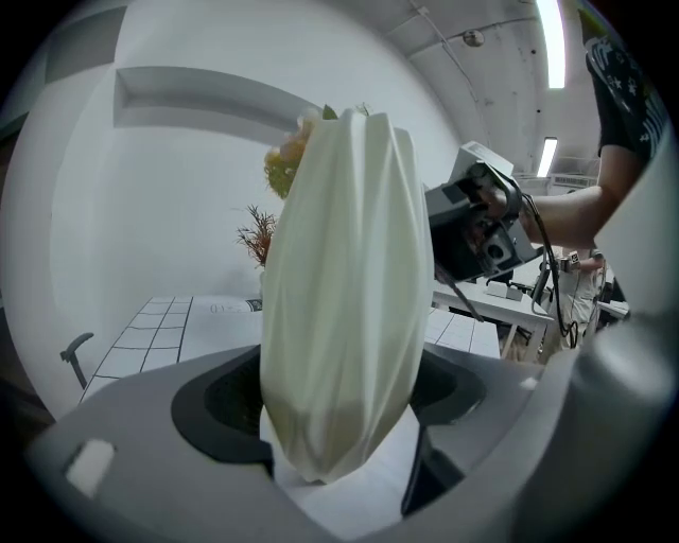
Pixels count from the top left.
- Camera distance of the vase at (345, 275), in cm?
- 6.5cm
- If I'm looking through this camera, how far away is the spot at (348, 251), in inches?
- 2.6in
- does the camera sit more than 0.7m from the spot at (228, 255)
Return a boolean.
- False
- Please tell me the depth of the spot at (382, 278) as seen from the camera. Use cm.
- 6.8cm
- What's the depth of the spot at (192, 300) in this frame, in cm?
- 33.1cm
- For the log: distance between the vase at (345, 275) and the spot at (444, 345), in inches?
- 12.3in
